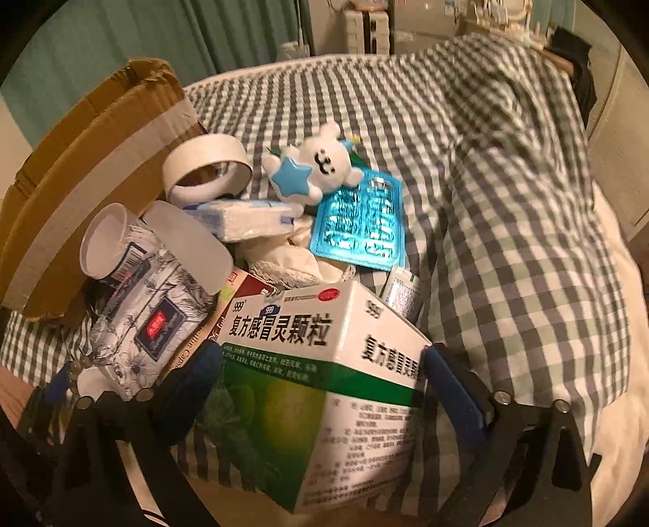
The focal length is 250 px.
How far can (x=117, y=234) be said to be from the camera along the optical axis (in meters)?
0.137

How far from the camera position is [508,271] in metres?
0.111

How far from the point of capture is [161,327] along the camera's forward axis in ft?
0.449

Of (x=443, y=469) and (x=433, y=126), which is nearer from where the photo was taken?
(x=443, y=469)

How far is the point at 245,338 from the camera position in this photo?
108 millimetres

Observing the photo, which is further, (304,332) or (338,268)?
(338,268)

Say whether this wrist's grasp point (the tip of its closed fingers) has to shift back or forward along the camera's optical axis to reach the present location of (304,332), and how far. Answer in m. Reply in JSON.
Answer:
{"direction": "back", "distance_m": 0.044}

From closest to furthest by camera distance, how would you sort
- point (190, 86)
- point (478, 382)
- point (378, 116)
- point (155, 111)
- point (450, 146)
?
point (478, 382) → point (155, 111) → point (450, 146) → point (378, 116) → point (190, 86)

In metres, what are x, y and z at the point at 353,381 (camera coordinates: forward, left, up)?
(0.073, -0.009, -0.035)

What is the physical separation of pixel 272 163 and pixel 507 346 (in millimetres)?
182

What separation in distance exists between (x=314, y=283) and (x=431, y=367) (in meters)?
0.092

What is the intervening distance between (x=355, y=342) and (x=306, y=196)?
123 mm

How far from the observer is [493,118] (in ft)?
0.592

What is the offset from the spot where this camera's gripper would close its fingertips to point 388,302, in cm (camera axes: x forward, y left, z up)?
(3.5, -4.2, 1.6)

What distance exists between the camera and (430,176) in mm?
212

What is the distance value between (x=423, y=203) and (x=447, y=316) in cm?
11.7

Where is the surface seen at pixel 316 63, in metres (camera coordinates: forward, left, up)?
(0.344, 0.013, 0.385)

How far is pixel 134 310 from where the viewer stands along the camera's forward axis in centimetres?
13.6

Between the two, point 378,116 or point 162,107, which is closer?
point 162,107

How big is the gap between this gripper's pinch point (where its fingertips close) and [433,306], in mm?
66

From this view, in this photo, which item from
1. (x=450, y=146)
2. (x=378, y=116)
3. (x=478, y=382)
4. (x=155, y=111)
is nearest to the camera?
(x=478, y=382)

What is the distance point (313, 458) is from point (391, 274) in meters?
0.135

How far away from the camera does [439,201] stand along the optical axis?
0.203 m

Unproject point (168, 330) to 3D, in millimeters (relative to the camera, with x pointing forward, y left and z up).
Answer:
(138, 102, -38)

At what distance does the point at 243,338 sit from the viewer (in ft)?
0.357

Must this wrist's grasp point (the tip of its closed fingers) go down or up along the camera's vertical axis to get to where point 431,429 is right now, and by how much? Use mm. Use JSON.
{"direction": "down", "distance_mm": 36}

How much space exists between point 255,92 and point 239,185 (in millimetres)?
225
